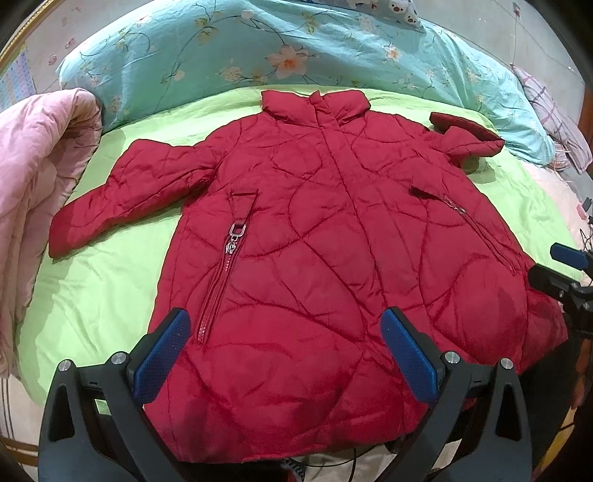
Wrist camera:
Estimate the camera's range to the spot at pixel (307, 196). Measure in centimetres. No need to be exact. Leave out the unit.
30

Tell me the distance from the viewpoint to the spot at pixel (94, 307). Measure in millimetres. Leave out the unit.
232

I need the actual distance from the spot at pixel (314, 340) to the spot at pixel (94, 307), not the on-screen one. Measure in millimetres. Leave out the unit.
300

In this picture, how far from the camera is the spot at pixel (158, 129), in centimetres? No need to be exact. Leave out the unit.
47

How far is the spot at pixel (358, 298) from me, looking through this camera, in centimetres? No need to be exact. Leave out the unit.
22

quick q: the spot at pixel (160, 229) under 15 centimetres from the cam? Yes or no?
no

